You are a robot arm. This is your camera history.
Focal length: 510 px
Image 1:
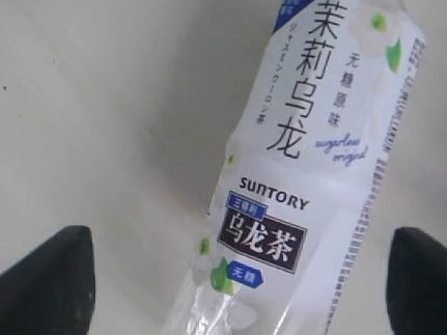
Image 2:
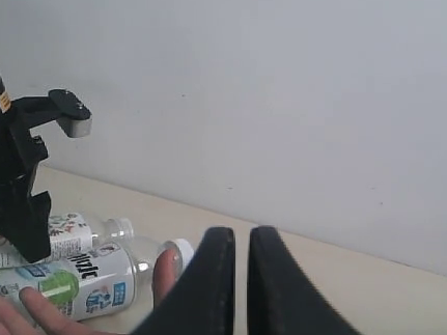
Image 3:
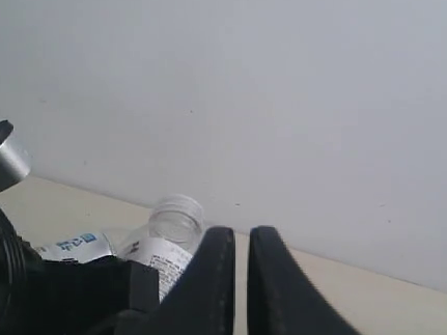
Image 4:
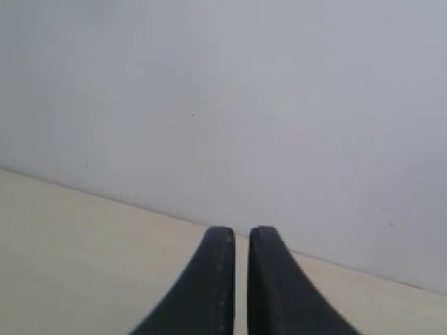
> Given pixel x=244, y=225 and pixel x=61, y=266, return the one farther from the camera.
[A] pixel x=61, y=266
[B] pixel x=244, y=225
B
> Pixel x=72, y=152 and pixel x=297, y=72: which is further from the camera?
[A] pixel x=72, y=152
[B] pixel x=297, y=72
A
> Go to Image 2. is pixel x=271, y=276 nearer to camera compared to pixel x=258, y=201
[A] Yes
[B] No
A
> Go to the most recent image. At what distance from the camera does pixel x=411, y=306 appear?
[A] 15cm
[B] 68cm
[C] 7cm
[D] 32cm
B
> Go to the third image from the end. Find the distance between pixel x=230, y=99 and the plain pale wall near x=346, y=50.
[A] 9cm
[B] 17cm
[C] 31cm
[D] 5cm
B
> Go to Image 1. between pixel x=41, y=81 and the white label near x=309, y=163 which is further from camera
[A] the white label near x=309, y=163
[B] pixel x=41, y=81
B
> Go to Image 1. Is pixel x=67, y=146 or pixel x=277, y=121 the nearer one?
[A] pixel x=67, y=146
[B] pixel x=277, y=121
B
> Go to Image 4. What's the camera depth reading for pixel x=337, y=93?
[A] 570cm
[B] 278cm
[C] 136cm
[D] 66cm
D
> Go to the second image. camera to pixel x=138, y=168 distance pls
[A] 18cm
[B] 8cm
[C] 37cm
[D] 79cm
D
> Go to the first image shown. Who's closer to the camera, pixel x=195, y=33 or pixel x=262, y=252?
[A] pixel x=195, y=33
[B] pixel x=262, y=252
B
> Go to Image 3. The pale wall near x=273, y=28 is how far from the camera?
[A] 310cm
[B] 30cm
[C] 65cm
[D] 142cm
C
